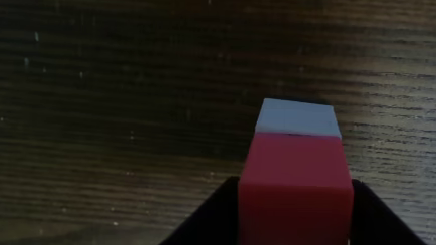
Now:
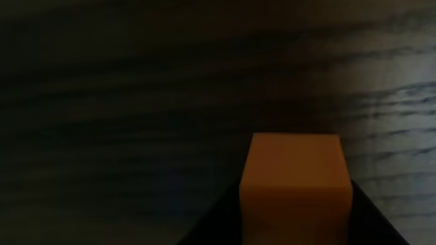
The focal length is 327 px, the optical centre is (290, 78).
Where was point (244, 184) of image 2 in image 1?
on the gripper
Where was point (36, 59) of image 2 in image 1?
out of view
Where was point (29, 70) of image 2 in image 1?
out of view
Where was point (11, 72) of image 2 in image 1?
out of view
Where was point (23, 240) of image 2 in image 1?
out of view
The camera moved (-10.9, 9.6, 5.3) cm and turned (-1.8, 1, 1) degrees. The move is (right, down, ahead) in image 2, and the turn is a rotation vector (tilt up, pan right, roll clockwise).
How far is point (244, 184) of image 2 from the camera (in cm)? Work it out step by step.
Same point in image 1: it moves with the camera, so can't triangulate
Estimated depth ≈ 7.3 cm
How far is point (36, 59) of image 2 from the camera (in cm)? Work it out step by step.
Same point in image 1: out of view, so can't triangulate
Estimated depth ≈ 9.2 cm
